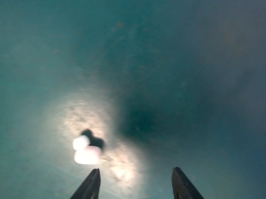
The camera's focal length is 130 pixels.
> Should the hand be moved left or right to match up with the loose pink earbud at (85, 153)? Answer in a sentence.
Relative to the end effector, the loose pink earbud at (85, 153) falls on the left.
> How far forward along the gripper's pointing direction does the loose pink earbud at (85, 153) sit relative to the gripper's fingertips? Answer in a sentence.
The loose pink earbud at (85, 153) lies ahead of the gripper tips, along the gripper axis, by 0.021 m.
